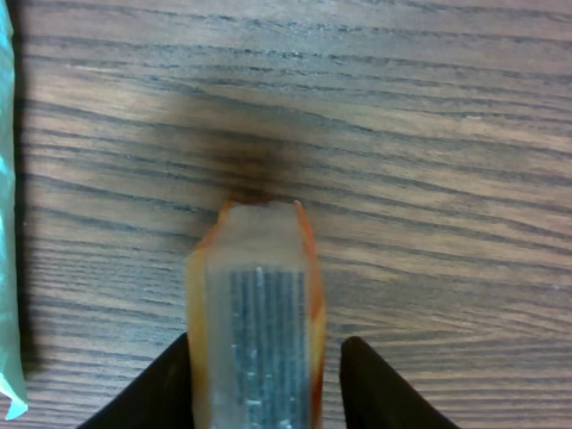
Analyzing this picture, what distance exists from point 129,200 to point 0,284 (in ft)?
0.137

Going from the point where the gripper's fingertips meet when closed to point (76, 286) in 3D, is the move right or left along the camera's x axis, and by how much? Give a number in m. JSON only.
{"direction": "left", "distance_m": 0.065}

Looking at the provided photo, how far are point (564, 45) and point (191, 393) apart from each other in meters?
0.143

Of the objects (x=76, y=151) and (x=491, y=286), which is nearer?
(x=76, y=151)

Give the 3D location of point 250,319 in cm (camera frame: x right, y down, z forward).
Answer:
(-0.6, 1.9, 6.9)

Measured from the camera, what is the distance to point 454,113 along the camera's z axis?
0.121 m

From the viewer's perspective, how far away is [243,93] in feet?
0.374

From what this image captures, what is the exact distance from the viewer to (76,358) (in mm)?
127

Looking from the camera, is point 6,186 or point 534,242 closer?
point 6,186

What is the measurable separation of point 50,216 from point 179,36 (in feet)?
0.219

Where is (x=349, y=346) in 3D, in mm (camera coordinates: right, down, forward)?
(14, 29, 87)

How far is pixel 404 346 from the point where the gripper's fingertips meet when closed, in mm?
63

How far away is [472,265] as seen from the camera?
133 millimetres

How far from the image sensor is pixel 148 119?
0.113 meters

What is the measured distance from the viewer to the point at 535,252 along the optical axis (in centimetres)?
13.4

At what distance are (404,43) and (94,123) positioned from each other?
0.095 m

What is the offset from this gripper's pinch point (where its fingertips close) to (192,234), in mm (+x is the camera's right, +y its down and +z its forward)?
(-27, -28, 27)

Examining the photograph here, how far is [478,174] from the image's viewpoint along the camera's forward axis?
0.414 ft

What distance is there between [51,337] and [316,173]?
10.2 cm

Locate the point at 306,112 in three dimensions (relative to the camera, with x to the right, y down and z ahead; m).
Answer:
(0.006, -0.031, 0.117)

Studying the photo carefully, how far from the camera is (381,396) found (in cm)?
6.4

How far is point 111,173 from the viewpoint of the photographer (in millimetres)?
115

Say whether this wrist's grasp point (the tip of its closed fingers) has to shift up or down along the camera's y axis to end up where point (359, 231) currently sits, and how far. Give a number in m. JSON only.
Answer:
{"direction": "up", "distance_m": 0.029}

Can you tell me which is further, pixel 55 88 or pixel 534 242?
pixel 534 242

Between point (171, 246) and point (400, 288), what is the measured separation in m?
0.078
